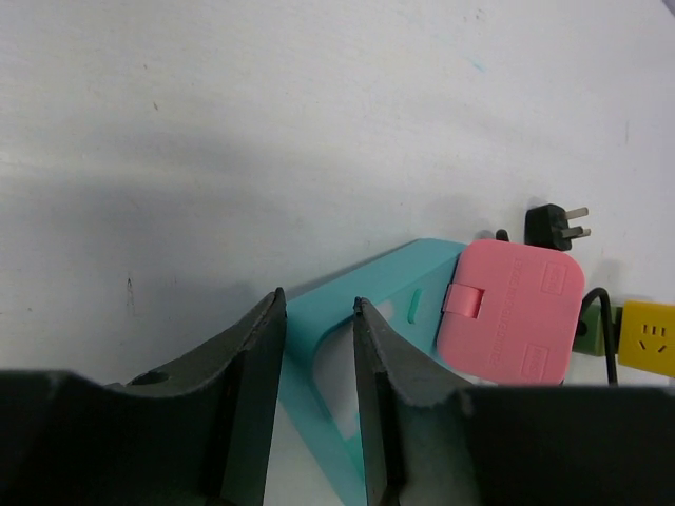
Estimate the distance from the camera to the spot at pixel (54, 17). Answer in m. approximately 0.131 m
Estimate how far from the lens the spot at pixel (663, 231) is. Answer in m. approximately 0.536 m
What depth does the camera see the spot at pixel (374, 285) at in m? approximately 0.179 m
Depth estimate for the spot at pixel (432, 330), please. Answer in m. approximately 0.201 m
What depth would a depth sensor at the camera report for the spot at pixel (434, 142) in m? approximately 0.245 m
Report the depth value at the spot at pixel (599, 338). Answer in m. approximately 0.351 m
What's the camera's distance to the spot at pixel (112, 112) in m? approximately 0.142 m
